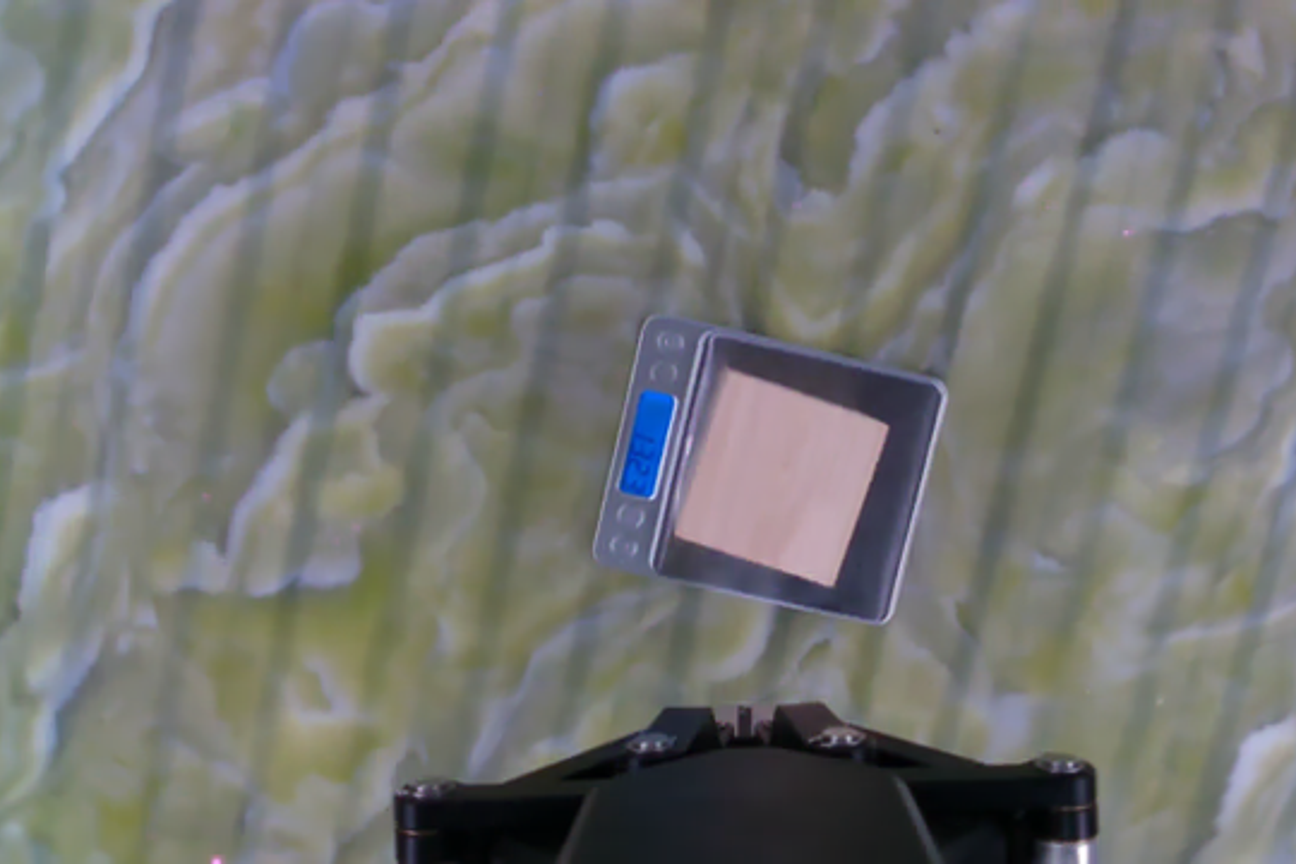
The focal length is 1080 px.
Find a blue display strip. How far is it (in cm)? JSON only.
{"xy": [656, 404], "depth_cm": 43.8}
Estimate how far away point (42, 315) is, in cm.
42.9
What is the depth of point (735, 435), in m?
0.387
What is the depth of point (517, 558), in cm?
45.1
